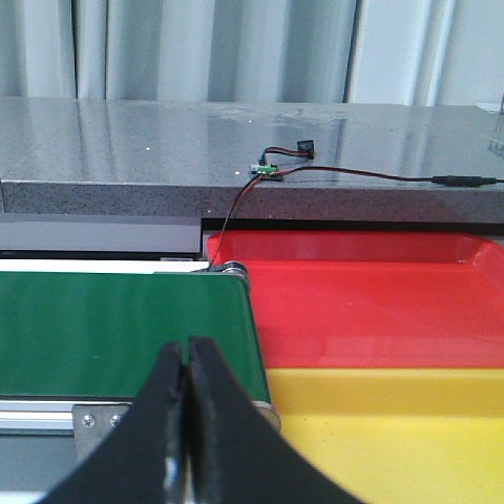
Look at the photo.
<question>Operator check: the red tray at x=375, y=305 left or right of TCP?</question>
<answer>Right</answer>
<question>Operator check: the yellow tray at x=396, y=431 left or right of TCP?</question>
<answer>Right</answer>
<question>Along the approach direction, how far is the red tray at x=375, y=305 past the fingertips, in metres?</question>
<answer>0.365 m</answer>
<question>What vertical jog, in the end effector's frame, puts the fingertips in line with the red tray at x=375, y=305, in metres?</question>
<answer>0.171 m down</answer>
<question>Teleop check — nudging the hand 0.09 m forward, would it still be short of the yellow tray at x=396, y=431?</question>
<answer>Yep</answer>
